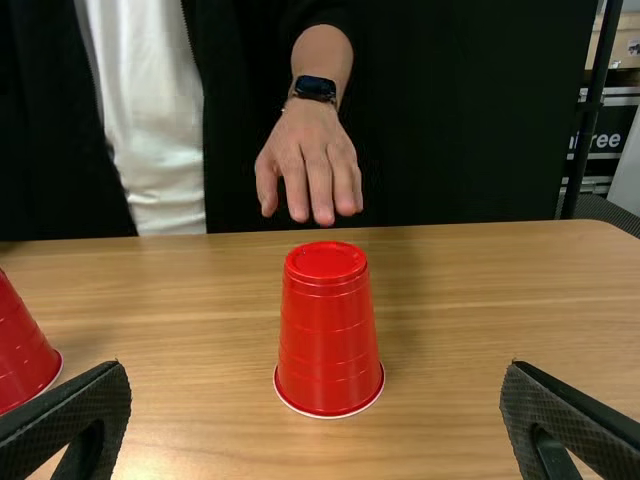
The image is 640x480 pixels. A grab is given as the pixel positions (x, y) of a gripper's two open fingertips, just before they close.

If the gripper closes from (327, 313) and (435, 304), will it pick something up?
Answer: No

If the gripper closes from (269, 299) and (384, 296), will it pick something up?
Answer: Yes

